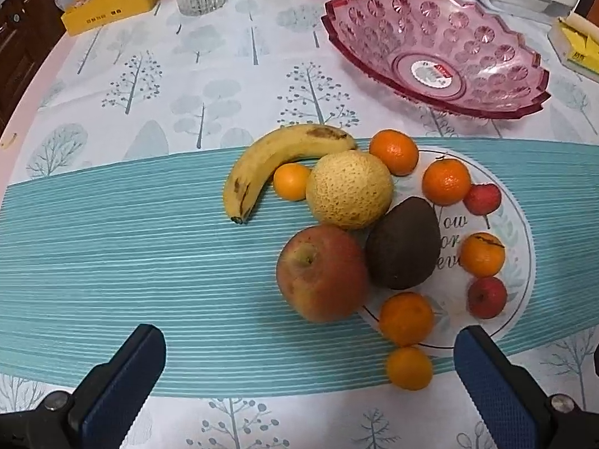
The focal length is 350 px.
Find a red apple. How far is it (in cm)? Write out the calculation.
Pixel: (321, 269)
Edge pixels: (311, 227), (332, 321)
Size in pixels = √((332 - 311)² + (321 - 227)²) = 96 px
Actual size ≈ 6.6 cm
Distance = focal length × actual size / size in pixels = 350 × 6.6 / 96 = 24.1 cm
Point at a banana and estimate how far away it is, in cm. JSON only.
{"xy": [290, 143], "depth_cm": 29.7}
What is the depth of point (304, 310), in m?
0.23
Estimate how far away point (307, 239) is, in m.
0.23
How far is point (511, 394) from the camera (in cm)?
7.0
